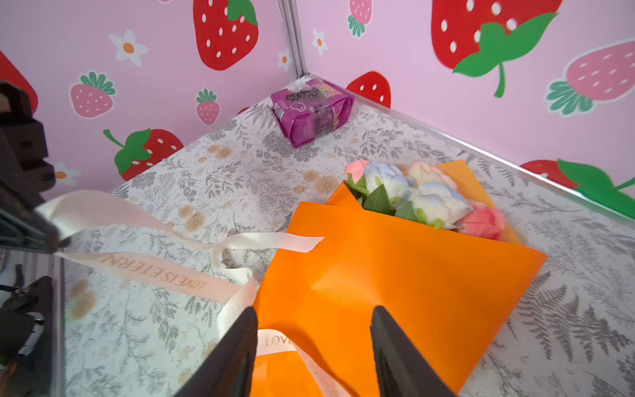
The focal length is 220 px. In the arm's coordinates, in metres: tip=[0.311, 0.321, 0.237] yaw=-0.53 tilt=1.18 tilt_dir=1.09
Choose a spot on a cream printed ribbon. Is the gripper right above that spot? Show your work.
Cream printed ribbon: at (84, 210)
Where the gripper would land: (335, 368)
Offset right in the picture ≈ -0.124 m
Offset up in the picture ≈ 0.052 m
Picture right, in the arm's axes = (cos(yaw), sin(yaw)) = (cos(-0.53), sin(-0.53)) = (0.863, -0.506)
Picture up, in the arm's axes = (-sin(yaw), cos(yaw)) = (0.506, 0.863)
Move = offset right * picture right + offset up * picture up = -0.124 * (0.863, -0.506) + 0.052 * (0.506, 0.863) = (-0.081, 0.108) m
New position = tip + move = (0.311, 0.321) + (-0.081, 0.108) = (0.230, 0.429) m
Distance to move = sqrt((-0.081)^2 + 0.108^2) = 0.135 m
Lined up (within 0.02 m)? 0.135 >= 0.02, so no
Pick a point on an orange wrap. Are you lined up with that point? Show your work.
Orange wrap: at (450, 282)
Where the gripper would land: (335, 368)
Offset right in the picture ≈ 0.141 m
Offset up in the picture ≈ 0.071 m
Picture right, in the arm's axes = (cos(yaw), sin(yaw)) = (cos(-0.53), sin(-0.53)) = (0.863, -0.506)
Picture up, in the arm's axes = (-sin(yaw), cos(yaw)) = (0.506, 0.863)
Move = offset right * picture right + offset up * picture up = 0.141 * (0.863, -0.506) + 0.071 * (0.506, 0.863) = (0.158, -0.010) m
New position = tip + move = (0.311, 0.321) + (0.158, -0.010) = (0.469, 0.311) m
Distance to move = sqrt(0.158^2 + (-0.010)^2) = 0.158 m
Lined up (within 0.02 m)? 0.158 >= 0.02, so no
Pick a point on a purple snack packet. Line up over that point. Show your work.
Purple snack packet: at (312, 108)
Where the gripper would land: (335, 368)
Offset right in the picture ≈ -0.016 m
Offset up in the picture ≈ 0.416 m
Picture right, in the arm's axes = (cos(yaw), sin(yaw)) = (cos(-0.53), sin(-0.53)) = (0.863, -0.506)
Picture up, in the arm's axes = (-sin(yaw), cos(yaw)) = (0.506, 0.863)
Move = offset right * picture right + offset up * picture up = -0.016 * (0.863, -0.506) + 0.416 * (0.506, 0.863) = (0.197, 0.367) m
New position = tip + move = (0.311, 0.321) + (0.197, 0.367) = (0.508, 0.688) m
Distance to move = sqrt(0.197^2 + 0.367^2) = 0.417 m
Already lined up (within 0.02 m)? 0.417 >= 0.02, so no
